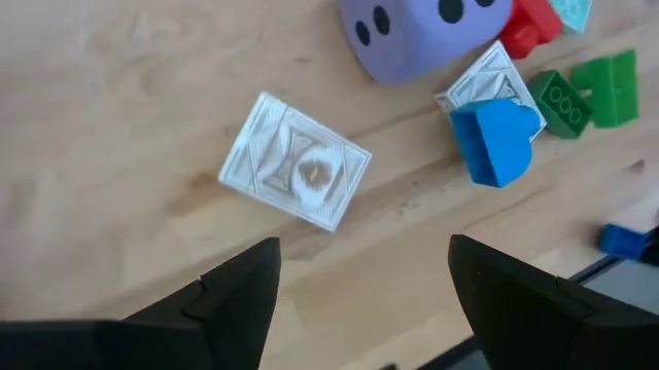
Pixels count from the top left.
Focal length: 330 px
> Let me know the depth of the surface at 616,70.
28.3 cm
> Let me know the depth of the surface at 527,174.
31.5 cm
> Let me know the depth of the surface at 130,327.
4.1 cm
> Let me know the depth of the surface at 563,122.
29.7 cm
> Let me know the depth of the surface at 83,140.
20.8 cm
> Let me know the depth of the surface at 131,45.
20.8 cm
